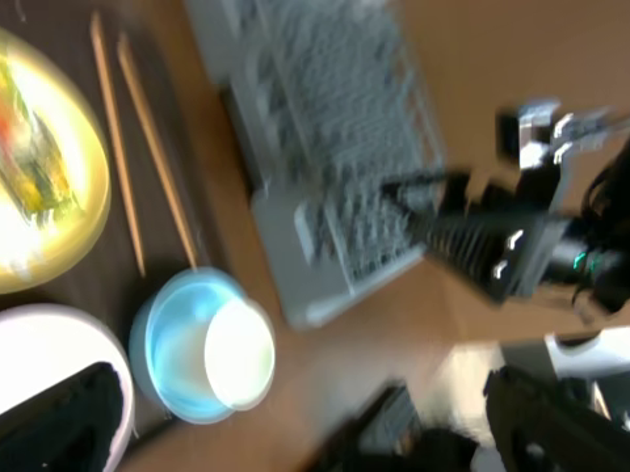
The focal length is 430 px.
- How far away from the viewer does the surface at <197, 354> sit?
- 32.2 cm.
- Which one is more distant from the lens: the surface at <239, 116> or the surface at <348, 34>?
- The surface at <348, 34>.
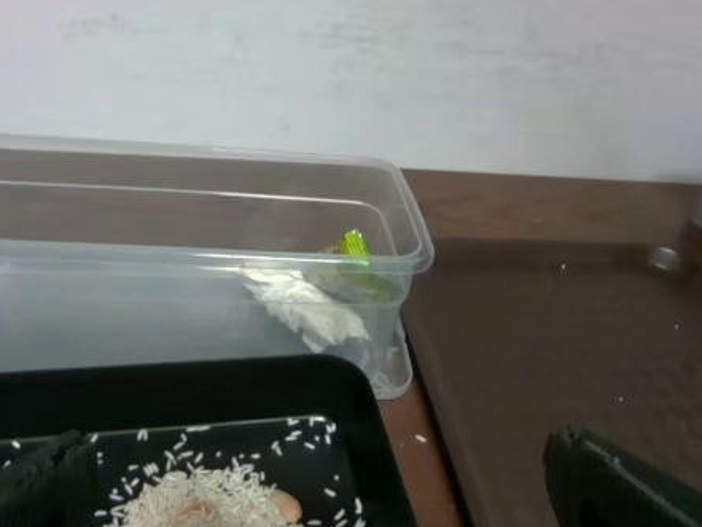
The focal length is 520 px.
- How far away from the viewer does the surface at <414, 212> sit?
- 30.1 cm.
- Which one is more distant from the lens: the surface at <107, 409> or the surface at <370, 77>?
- The surface at <370, 77>.
